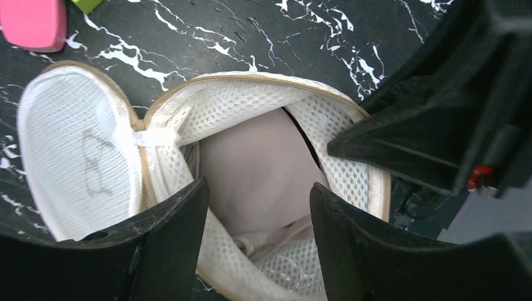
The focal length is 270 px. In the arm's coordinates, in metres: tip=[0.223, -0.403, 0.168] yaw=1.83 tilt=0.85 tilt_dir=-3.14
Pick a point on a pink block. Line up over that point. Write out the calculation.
Pink block: pixel (32, 18)
Where the gripper would land: (237, 173)
Error right in the picture ≈ -0.160 m
Error up in the picture ≈ 0.126 m
Picture right, in the arm's axes = (cos(yaw), sin(yaw)) = (cos(1.83), sin(1.83)) = (-0.256, 0.967)
Picture up, in the arm's axes = (-sin(yaw), cos(yaw)) = (-0.967, -0.256)
Move = error right · picture right + error up · picture up = -0.160 · (-0.256, 0.967) + 0.126 · (-0.967, -0.256) = (-0.081, -0.187) m
New position = tip + move = (0.223, -0.403) + (-0.081, -0.187) = (0.142, -0.590) m
Length of the move = √((-0.081)² + (-0.187)²) = 0.204 m
Lined up to begin with (within 0.02 m)? 0.204 ≥ 0.02, so no
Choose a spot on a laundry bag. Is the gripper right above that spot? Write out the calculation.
Laundry bag: pixel (71, 111)
Where the gripper would land: (237, 173)
Error right in the picture ≈ -0.121 m
Error up in the picture ≈ 0.047 m
Picture right, in the arm's axes = (cos(yaw), sin(yaw)) = (cos(1.83), sin(1.83)) = (-0.256, 0.967)
Picture up, in the arm's axes = (-sin(yaw), cos(yaw)) = (-0.967, -0.256)
Move = error right · picture right + error up · picture up = -0.121 · (-0.256, 0.967) + 0.047 · (-0.967, -0.256) = (-0.014, -0.129) m
New position = tip + move = (0.223, -0.403) + (-0.014, -0.129) = (0.209, -0.532) m
Length of the move = √((-0.014)² + (-0.129)²) = 0.130 m
Lined up (within 0.02 m)? 0.130 ≥ 0.02, so no
